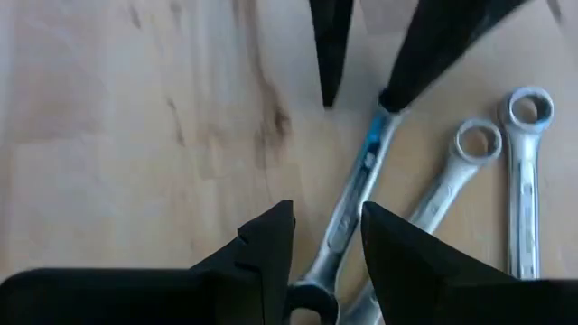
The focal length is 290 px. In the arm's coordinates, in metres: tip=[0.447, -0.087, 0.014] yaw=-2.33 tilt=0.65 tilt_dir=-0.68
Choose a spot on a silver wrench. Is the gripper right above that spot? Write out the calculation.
Silver wrench: at (312, 292)
Spot straight below the gripper: (317, 220)
Offset right in the picture: about -0.003 m
Offset up in the picture: about -0.028 m
Picture right, in the arm's axes = (cos(yaw), sin(yaw)) = (cos(-2.33), sin(-2.33)) = (-0.688, -0.725)
Picture up, in the arm's axes = (-sin(yaw), cos(yaw)) = (0.725, -0.688)
Move = offset right * picture right + offset up * picture up = -0.003 * (-0.688, -0.725) + (-0.028) * (0.725, -0.688) = (-0.018, 0.021) m
New position = tip + move = (0.447, -0.087) + (-0.018, 0.021) = (0.429, -0.066) m
Distance to move = sqrt((-0.018)^2 + 0.021^2) = 0.028 m
Lined up (within 0.02 m)? 0.028 >= 0.02, so no
